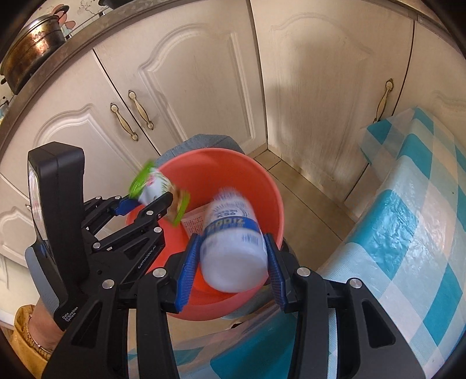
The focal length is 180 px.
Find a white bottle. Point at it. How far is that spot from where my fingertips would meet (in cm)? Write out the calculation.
Where the fingertips would meet: pixel (235, 242), depth ≈ 12.9 cm
White bottle: pixel (233, 252), depth ≈ 9.2 cm
Ahead = object depth - fingertip depth = 9.2 - 12.9 = -3.7 cm
Right of the fingertips ≈ -0.1 cm
Down from the fingertips ≈ -0.5 cm
Total distance = √(ahead² + right² + down²) = √((-3.7)² + (-0.1)² + (-0.5)²) = 3.7 cm
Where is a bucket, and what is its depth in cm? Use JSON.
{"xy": [201, 171], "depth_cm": 28.4}
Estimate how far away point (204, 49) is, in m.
0.348
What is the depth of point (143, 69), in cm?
30.1
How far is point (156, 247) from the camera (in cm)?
12.6
